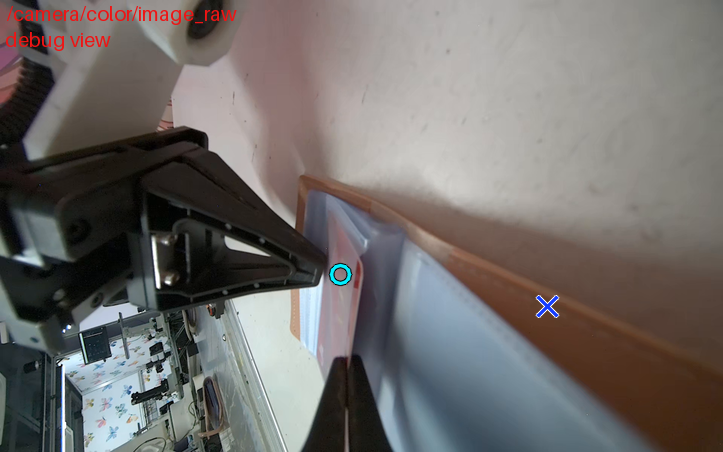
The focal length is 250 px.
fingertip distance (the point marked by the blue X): 0.068 m
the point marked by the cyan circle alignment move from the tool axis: left 0.002 m / up 0.023 m
